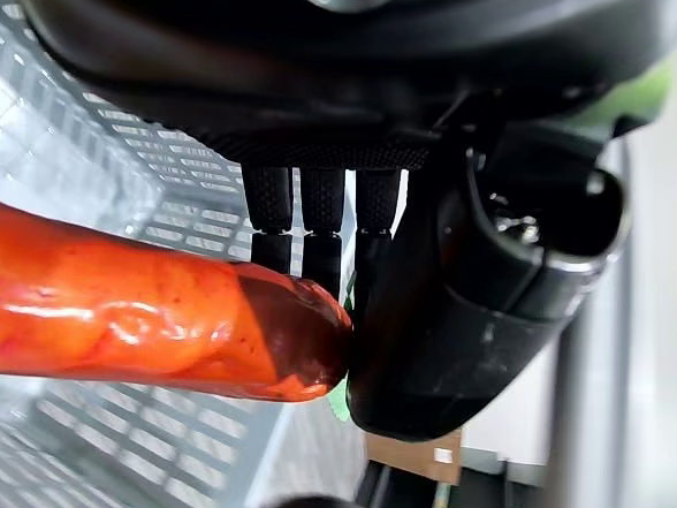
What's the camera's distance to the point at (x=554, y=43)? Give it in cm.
3.9 centimetres
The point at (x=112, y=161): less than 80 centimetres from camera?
Yes
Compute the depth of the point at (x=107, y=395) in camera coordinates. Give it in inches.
10.6 inches
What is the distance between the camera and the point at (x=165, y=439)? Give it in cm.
24.3 centimetres
